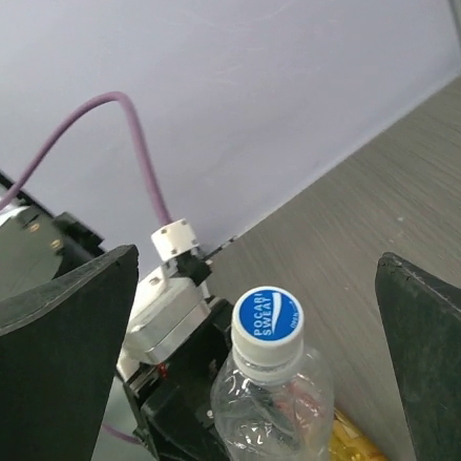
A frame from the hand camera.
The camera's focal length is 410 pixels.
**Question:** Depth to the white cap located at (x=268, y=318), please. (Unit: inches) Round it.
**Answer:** 7 in, roughly.

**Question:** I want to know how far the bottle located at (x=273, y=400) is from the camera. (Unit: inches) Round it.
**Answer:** Maybe 7 in.

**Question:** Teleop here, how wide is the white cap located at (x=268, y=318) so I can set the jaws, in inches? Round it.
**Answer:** 1 in, roughly.

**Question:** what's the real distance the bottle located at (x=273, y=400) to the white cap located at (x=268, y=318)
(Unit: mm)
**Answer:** I get 46 mm.

